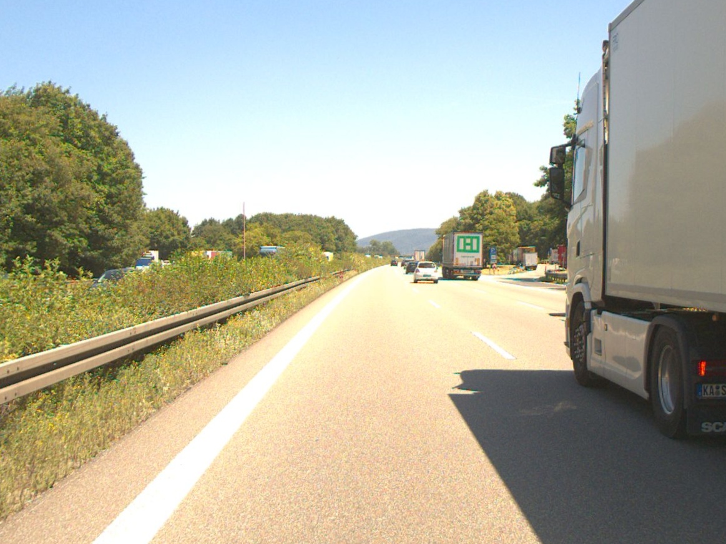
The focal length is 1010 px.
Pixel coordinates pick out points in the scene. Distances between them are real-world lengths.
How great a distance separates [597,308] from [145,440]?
5887mm

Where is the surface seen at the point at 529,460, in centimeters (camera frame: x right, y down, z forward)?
(131, 141, 790)

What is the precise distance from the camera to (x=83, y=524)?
232 inches

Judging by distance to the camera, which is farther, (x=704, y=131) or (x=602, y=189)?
(x=602, y=189)

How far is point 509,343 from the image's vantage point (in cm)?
1897

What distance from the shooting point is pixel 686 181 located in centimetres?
835

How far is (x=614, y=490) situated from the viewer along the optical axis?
676cm

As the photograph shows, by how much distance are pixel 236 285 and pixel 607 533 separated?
1700 centimetres

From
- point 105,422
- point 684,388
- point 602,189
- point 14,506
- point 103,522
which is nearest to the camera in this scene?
point 103,522

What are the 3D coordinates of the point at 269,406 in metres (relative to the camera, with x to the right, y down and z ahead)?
(-0.97, 1.33, 10.59)

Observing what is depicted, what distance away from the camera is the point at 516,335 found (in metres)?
20.8

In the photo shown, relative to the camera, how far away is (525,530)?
581 cm

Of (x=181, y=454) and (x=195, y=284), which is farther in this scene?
(x=195, y=284)

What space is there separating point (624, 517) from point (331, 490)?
1.94 m

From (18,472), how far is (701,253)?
213 inches

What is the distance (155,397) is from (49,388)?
1.41 m

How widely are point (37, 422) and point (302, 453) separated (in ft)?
7.14

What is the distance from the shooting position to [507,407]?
10.6m

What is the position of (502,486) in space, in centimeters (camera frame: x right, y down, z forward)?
(95, 139, 685)

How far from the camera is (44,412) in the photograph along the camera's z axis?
821cm

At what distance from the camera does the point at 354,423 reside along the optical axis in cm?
953

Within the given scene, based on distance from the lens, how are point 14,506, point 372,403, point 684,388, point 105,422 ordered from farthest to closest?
1. point 372,403
2. point 105,422
3. point 684,388
4. point 14,506

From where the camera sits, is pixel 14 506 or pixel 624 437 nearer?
pixel 14 506
